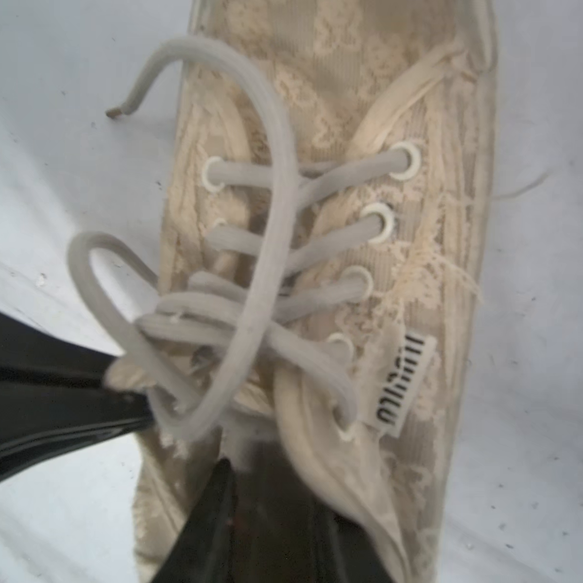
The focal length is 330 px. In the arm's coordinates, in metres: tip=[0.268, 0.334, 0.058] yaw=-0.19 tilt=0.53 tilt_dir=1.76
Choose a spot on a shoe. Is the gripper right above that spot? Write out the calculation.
Shoe: pixel (358, 168)
Spot straight below the gripper: (292, 424)
Offset right in the image ≈ 0.023 m
Offset up in the image ≈ 0.080 m
Image right, in the arm's axes = (cos(yaw), sin(yaw)) = (cos(-0.19), sin(-0.19)) = (0.982, -0.189)
Image up, in the arm's axes = (-sin(yaw), cos(yaw)) = (0.189, 0.982)
Move = offset right × image right + offset up × image up = 0.023 × (0.982, -0.189) + 0.080 × (0.189, 0.982) = (0.038, 0.074) m
Goal = tip + move = (0.268, 0.334) + (0.038, 0.074) = (0.306, 0.408) m
Length of the move = √(0.038² + 0.074²) = 0.083 m
Lined up (within 0.02 m)? 0.083 ≥ 0.02, so no
